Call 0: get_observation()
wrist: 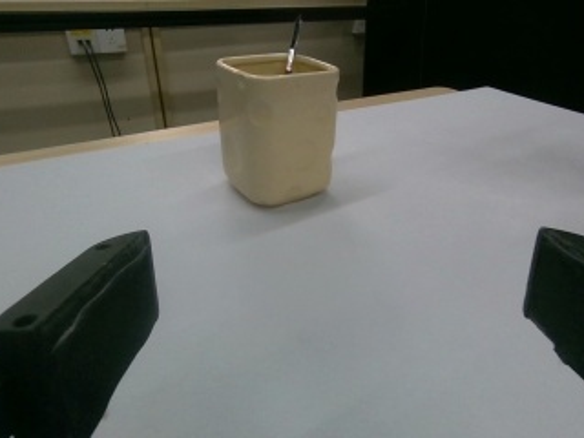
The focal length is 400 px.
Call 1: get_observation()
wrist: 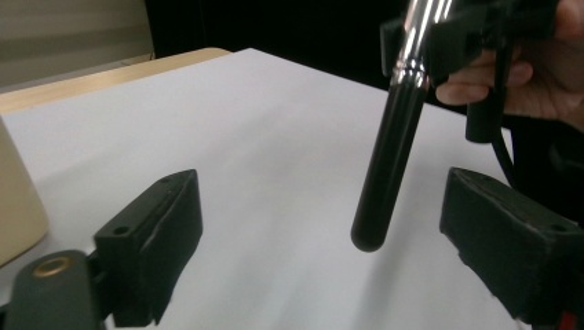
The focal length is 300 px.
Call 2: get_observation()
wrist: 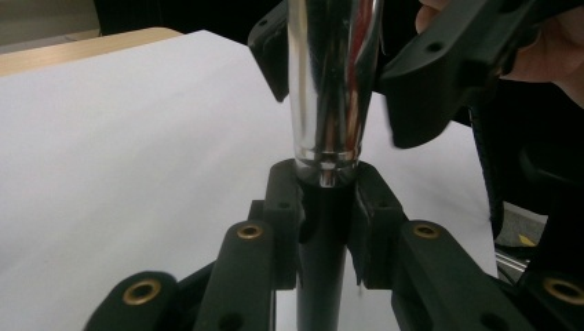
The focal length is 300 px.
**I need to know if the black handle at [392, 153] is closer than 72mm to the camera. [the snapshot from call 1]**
no

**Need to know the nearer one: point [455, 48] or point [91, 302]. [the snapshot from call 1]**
Point [91, 302] is nearer the lens.

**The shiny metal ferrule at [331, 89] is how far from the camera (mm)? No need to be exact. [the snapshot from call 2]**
The shiny metal ferrule at [331, 89] sits about 67mm away.

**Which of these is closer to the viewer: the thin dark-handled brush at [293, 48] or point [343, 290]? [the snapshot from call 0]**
The closer one is point [343, 290].

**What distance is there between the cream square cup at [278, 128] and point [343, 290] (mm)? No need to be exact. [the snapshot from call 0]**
128mm

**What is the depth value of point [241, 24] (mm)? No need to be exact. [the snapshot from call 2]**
It's roughly 1086mm from the lens.

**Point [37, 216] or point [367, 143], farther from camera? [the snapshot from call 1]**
Point [367, 143].

